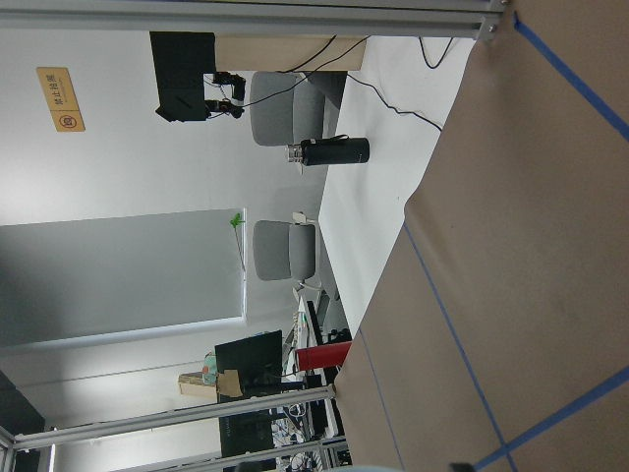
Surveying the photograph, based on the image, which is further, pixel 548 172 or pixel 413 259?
pixel 413 259

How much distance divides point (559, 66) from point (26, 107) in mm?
2787

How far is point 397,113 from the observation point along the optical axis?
1061 mm

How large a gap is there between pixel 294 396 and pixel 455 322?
32.20 inches

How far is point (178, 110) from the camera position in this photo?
48.88 inches

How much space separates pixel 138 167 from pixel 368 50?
2141 mm

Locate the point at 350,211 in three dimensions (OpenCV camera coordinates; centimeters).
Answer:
(11.1, -7.2, 145.6)

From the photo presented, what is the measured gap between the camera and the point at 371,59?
3.897 ft

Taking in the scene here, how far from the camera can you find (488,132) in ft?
1.877

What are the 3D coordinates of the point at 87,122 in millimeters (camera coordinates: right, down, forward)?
(-1315, -647, 2622)

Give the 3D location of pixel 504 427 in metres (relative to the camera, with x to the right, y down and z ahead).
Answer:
(0.248, 0.253, 0.596)

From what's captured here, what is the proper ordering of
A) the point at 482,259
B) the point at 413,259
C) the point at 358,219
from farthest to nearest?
the point at 358,219
the point at 413,259
the point at 482,259

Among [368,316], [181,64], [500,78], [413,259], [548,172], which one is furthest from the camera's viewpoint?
[181,64]

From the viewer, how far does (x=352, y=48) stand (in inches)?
47.45

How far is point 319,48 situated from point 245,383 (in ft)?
5.305

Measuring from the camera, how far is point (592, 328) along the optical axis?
44.4 cm

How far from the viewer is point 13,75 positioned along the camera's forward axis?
235.3cm

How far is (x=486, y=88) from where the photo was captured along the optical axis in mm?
570

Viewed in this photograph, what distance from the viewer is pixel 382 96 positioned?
1132mm

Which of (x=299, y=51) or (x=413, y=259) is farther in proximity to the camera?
(x=299, y=51)

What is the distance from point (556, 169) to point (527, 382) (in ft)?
0.838

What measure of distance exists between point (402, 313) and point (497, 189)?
0.385 metres

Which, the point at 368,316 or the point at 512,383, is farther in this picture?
the point at 368,316
